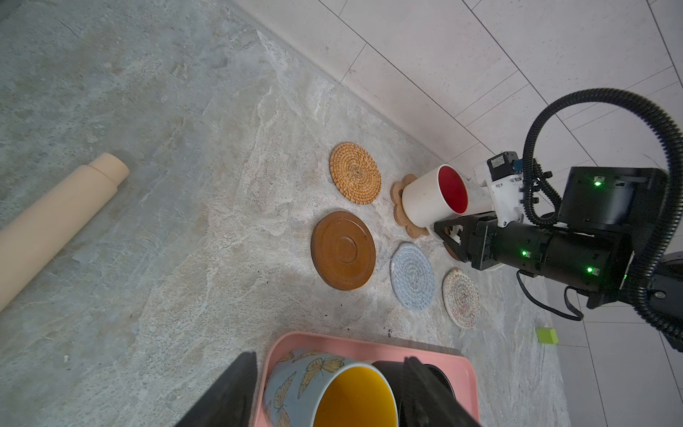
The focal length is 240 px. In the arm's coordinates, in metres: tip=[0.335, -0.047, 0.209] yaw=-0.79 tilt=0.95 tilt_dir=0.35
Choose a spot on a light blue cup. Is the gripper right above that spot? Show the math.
Light blue cup: at (323, 389)
Where the gripper would land: (229, 341)
Error right in the picture ≈ 0.049 m
Error up in the picture ≈ -0.027 m
Picture right, in the arm's axes = (cos(yaw), sin(yaw)) = (cos(-0.79), sin(-0.79)) = (0.704, -0.710)
Picture up, in the arm's axes = (-sin(yaw), cos(yaw)) = (0.710, 0.704)
Move = error right · picture right + error up · picture up = 0.049 · (0.704, -0.710) + (-0.027) · (0.710, 0.704) = (0.015, -0.054) m
Goal = tip + move = (0.335, -0.047) + (0.015, -0.054) = (0.350, -0.101) m
Distance to move = √(0.015² + (-0.054)²) = 0.056 m
Lined up (within 0.02 m)? 0.056 ≥ 0.02, so no
